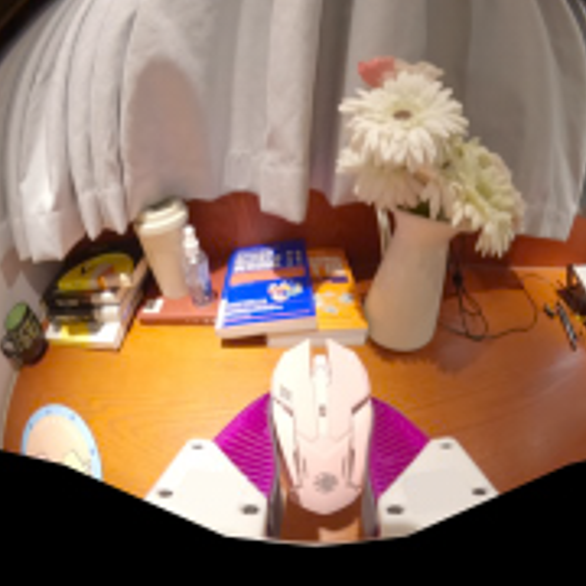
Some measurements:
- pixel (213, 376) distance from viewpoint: 38.5cm
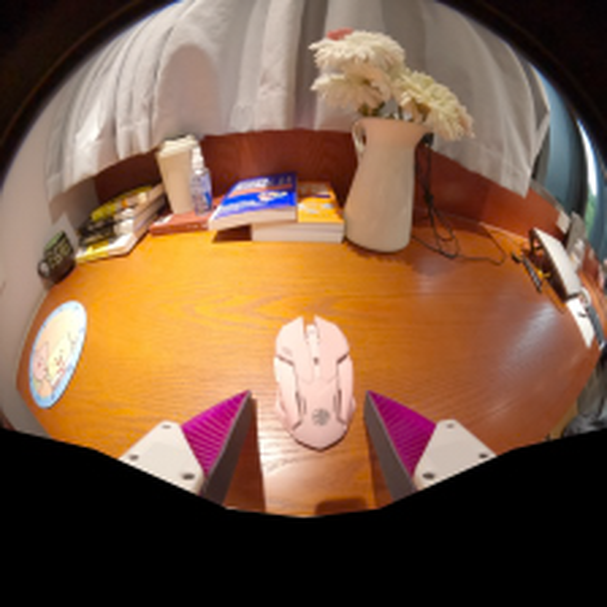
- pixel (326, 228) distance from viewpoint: 36.3cm
